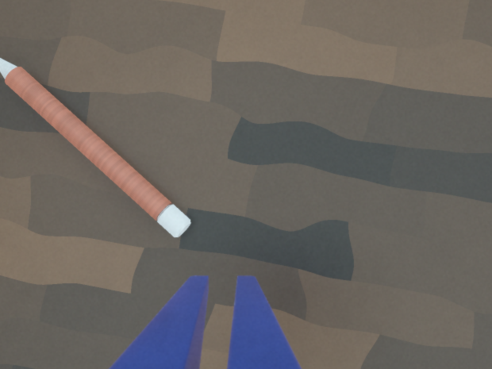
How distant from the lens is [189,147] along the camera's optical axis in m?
0.28

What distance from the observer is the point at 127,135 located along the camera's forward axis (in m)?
0.28

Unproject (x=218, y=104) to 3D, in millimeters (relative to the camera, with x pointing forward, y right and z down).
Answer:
(283, -12, -36)

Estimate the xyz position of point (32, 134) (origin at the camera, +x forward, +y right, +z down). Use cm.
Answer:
(28.9, -9.9, -2.3)

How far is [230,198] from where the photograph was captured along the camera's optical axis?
27.9 cm

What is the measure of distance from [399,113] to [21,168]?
174 mm

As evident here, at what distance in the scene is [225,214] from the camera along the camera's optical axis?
0.28m

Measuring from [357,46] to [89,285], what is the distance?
0.16 m

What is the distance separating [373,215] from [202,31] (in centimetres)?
11.4

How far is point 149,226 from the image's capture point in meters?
0.28

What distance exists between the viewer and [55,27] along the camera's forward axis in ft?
0.96

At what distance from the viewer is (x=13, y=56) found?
29.3 centimetres

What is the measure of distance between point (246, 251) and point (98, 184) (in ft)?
0.24

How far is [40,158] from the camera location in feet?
0.94
